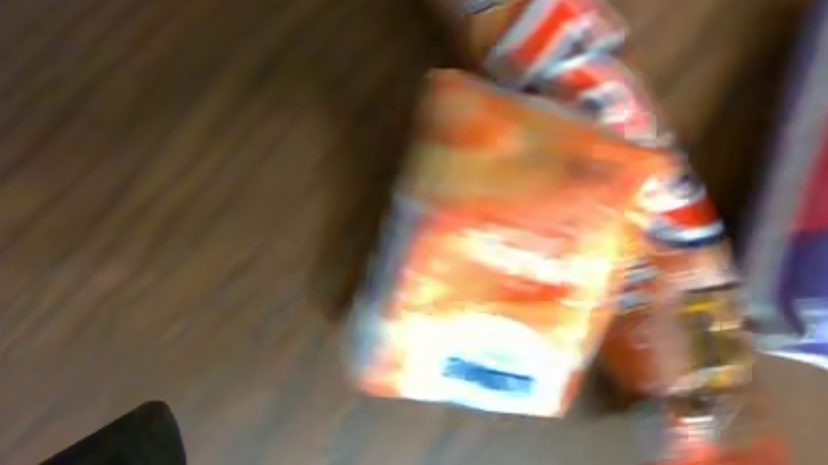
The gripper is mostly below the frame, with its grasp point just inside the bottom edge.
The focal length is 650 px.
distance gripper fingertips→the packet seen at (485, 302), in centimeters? 5.8 centimeters.
